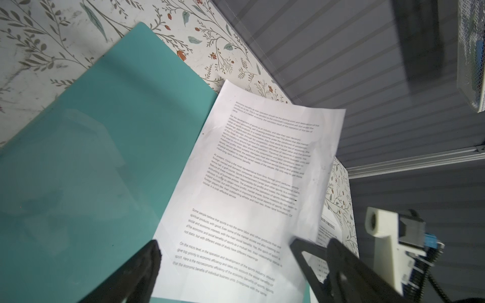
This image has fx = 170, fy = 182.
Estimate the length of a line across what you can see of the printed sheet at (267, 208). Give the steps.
Real size ≈ 19.9 cm
Edge pixels: (176, 187), (320, 220)
Size in the image = √((320 − 176)² + (220 − 187)²) = 148 px
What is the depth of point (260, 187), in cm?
26.0
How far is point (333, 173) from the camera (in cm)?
65.7
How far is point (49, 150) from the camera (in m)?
0.147
